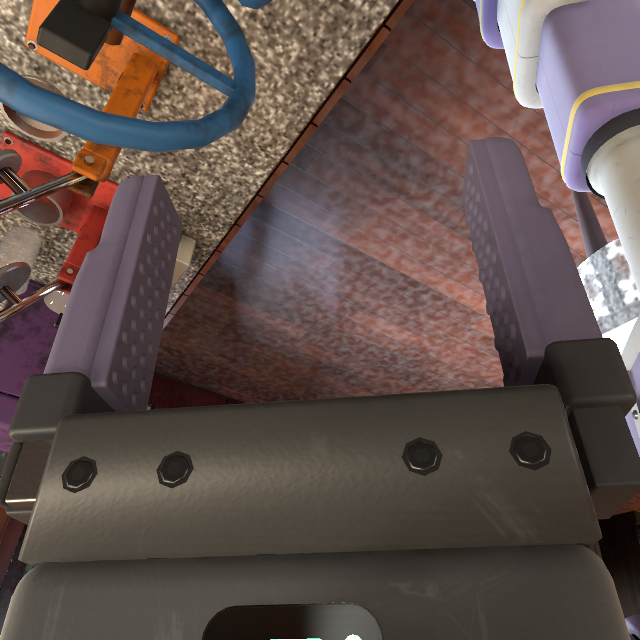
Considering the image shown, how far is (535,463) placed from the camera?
6.4 cm

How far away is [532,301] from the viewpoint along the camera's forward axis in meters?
0.090

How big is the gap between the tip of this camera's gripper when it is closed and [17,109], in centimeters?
20.6

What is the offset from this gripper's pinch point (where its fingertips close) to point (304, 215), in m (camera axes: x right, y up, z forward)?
(-0.062, 0.398, 2.083)

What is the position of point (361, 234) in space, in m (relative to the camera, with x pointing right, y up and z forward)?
(0.176, 0.362, 2.275)

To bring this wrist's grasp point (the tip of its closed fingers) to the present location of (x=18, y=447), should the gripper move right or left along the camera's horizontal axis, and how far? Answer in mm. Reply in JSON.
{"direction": "left", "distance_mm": 46}

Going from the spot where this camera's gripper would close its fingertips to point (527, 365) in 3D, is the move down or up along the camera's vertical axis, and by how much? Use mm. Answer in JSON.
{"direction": "down", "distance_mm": 39}

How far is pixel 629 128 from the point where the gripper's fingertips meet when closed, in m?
0.659

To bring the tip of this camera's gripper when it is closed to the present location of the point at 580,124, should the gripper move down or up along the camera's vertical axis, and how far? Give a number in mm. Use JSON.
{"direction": "up", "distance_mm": 212}

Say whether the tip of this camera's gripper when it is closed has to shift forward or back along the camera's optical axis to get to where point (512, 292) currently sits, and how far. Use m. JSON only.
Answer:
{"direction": "back", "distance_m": 0.035}

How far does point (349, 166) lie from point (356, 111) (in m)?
0.228

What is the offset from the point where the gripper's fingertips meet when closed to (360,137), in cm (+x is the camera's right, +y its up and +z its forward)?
(14.4, 61.1, 176.6)

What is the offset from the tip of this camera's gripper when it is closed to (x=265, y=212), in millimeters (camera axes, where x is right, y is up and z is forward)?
(-223, 411, 2084)

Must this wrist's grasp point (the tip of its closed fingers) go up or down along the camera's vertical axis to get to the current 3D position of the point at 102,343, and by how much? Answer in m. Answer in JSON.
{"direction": "down", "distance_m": 0.036}

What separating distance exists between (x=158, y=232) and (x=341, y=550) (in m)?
0.082

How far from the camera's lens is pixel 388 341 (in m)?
2.911

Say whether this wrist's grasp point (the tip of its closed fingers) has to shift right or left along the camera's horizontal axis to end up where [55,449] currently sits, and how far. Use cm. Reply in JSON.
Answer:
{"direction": "left", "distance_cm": 3.5}

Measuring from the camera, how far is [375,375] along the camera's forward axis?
10.538 feet

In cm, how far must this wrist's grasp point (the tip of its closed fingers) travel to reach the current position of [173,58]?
26.4

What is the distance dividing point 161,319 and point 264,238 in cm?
225.6
